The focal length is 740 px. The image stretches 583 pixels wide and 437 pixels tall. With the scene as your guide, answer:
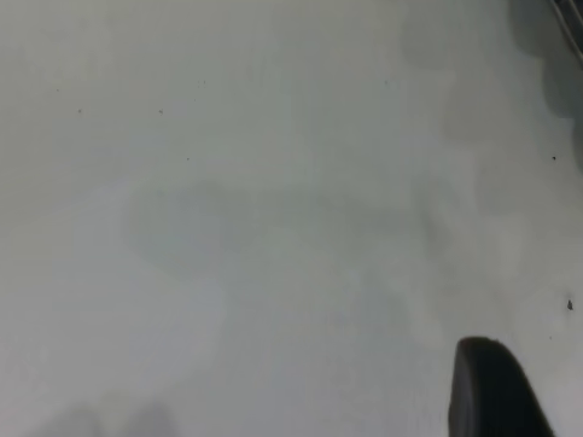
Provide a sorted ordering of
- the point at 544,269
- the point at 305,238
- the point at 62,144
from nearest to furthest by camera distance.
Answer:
1. the point at 62,144
2. the point at 305,238
3. the point at 544,269

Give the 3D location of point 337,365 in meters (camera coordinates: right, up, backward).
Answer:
(0.017, -0.054, -0.273)

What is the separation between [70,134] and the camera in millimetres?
239

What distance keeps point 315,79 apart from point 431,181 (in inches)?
2.81

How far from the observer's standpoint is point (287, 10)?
31.1 centimetres

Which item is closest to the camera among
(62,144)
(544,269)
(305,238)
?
(62,144)

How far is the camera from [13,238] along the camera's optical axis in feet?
0.72

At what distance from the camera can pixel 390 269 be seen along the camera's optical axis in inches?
11.90

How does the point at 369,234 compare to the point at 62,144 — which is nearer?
the point at 62,144

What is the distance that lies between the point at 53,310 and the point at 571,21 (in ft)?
1.10

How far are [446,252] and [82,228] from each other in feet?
0.53

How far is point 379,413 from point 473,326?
0.225 feet

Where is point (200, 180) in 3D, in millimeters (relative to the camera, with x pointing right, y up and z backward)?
(-32, 14, -262)

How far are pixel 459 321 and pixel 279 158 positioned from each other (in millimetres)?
107

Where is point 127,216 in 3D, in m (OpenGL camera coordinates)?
(-0.054, 0.001, -0.242)

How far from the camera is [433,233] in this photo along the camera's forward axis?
324mm

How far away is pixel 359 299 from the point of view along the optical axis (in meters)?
0.29

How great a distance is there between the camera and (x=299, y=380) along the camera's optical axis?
26.2 centimetres

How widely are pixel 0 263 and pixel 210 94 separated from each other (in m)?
0.10

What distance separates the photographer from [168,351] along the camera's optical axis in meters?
0.24

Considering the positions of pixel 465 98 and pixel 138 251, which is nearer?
pixel 138 251

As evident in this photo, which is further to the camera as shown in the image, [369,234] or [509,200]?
[509,200]

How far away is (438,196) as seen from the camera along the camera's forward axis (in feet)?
1.09
